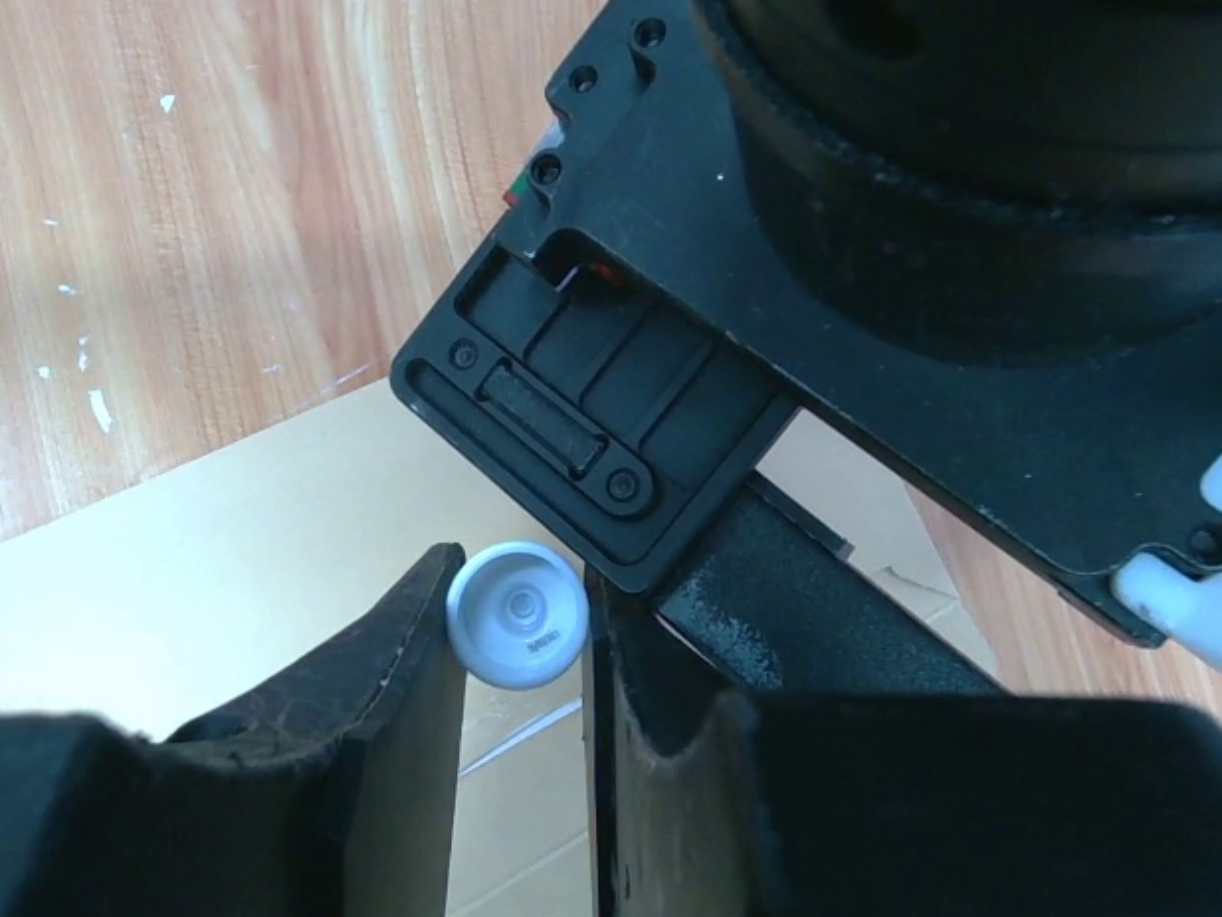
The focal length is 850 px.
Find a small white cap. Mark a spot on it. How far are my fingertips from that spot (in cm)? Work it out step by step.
Where the fingertips would meet: pixel (525, 573), depth ≈ 14.9 cm
Small white cap: pixel (517, 612), depth ≈ 12.8 cm
Ahead = object depth − fingertip depth = 12.8 − 14.9 = -2.1 cm
Right of the fingertips ≈ 0.0 cm
Down from the fingertips ≈ 0.3 cm
Distance = √(ahead² + right² + down²) = √((-2.1)² + 0.0² + 0.3²) = 2.1 cm
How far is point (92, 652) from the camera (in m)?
0.168
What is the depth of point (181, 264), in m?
0.182
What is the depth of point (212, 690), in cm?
17.2
